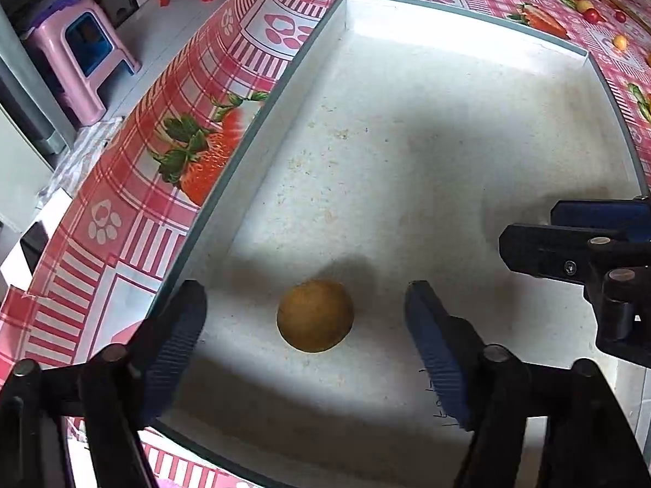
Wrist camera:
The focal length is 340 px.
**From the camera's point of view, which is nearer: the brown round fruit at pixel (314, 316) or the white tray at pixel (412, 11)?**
the brown round fruit

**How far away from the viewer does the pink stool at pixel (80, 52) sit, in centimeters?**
98.7 centimeters

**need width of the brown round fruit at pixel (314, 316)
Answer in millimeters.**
26 millimeters

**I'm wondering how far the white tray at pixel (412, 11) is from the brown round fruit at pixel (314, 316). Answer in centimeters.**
22.7 centimeters

